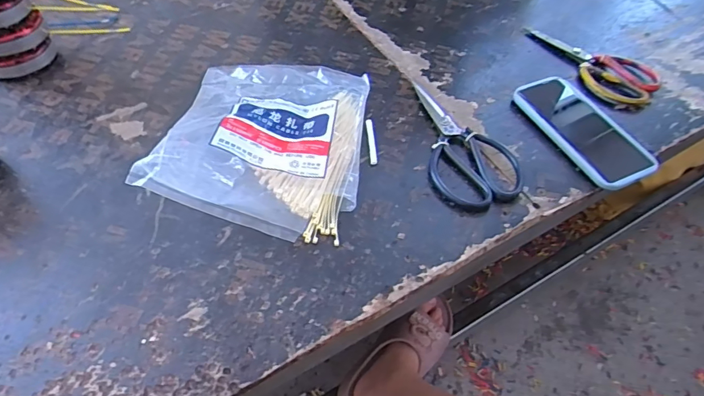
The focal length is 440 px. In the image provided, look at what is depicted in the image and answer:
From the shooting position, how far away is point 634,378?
0.884m

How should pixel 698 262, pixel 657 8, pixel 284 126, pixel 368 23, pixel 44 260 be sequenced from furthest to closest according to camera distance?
pixel 698 262, pixel 657 8, pixel 368 23, pixel 284 126, pixel 44 260

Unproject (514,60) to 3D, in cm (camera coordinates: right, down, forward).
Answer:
(22.5, -19.0, 61.3)

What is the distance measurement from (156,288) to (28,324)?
0.103 metres

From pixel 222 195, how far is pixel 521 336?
2.582 feet

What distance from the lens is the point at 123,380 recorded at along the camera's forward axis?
0.349 meters

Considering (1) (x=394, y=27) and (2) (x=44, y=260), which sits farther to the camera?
(1) (x=394, y=27)

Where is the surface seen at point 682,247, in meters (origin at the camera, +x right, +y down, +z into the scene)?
(0.795, 0.120, 1.069)

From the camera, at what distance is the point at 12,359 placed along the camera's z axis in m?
0.355

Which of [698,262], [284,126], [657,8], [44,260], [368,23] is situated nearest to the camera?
[44,260]

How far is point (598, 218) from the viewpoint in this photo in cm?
106.9

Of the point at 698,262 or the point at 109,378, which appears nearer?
the point at 109,378

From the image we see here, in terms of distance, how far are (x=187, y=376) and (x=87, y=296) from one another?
4.80 inches

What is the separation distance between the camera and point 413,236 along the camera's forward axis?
0.434 m

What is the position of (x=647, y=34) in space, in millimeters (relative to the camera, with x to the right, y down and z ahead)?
(444, -245, 666)

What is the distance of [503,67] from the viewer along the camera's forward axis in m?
0.601

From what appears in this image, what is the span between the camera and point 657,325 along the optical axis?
945 millimetres

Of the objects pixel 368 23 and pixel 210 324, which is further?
pixel 368 23

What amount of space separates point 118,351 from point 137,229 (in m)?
0.118

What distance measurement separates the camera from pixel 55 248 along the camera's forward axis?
1.360ft

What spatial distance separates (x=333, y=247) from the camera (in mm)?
424

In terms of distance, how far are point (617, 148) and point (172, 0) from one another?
0.642 m

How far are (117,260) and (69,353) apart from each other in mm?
86
